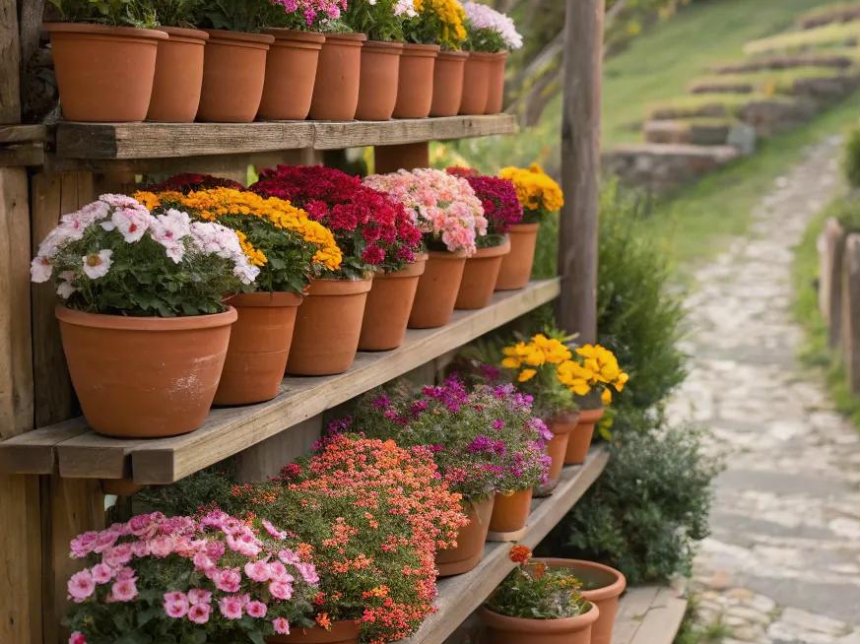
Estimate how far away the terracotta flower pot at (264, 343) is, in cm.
277.9
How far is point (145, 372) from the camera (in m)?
2.438
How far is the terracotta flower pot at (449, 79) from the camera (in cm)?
423.8
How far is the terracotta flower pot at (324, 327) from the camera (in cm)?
311.9
